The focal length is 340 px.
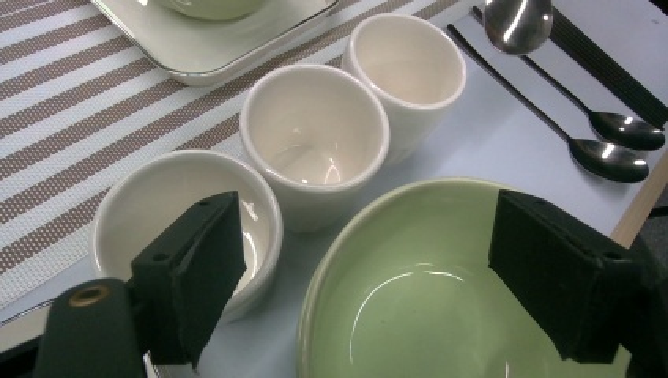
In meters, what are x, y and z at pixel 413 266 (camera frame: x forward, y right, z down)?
(0.161, 0.037, 0.037)

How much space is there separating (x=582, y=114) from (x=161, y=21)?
0.33m

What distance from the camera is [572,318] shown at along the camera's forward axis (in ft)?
0.22

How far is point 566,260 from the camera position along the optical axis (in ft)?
0.22

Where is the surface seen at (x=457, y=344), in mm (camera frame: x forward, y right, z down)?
(159, 58, 73)

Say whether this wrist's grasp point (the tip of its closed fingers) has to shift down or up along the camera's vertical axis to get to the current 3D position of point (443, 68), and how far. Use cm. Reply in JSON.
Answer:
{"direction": "up", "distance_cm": 7.4}

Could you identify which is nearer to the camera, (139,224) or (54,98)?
(139,224)

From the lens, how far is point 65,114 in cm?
19.3

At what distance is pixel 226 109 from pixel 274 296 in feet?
0.39

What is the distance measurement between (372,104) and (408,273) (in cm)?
8.0

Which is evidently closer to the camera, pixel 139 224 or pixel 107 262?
pixel 107 262

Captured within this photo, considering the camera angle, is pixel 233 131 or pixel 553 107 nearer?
pixel 233 131

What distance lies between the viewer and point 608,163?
0.803ft

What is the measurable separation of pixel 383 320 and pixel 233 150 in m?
0.13

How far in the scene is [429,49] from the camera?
0.626 feet

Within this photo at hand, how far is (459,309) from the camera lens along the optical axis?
162 mm

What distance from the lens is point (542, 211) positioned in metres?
0.07

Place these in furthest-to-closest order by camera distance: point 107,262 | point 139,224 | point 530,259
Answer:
point 139,224
point 107,262
point 530,259

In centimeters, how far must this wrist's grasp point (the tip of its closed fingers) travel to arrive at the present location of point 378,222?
1.7

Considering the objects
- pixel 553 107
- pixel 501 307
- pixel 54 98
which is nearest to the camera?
pixel 501 307

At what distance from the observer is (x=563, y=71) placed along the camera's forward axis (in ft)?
0.97

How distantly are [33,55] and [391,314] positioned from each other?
9.90 inches

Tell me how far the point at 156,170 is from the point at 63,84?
0.433 ft

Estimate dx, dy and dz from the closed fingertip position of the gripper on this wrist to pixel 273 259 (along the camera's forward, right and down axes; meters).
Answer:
(0.006, -0.031, 0.017)

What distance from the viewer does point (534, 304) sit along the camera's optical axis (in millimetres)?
75

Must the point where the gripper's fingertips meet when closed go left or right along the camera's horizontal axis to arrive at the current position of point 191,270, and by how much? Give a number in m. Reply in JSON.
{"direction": "left", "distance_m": 0.038}

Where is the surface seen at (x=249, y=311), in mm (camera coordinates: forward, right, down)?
(171, -43, 61)
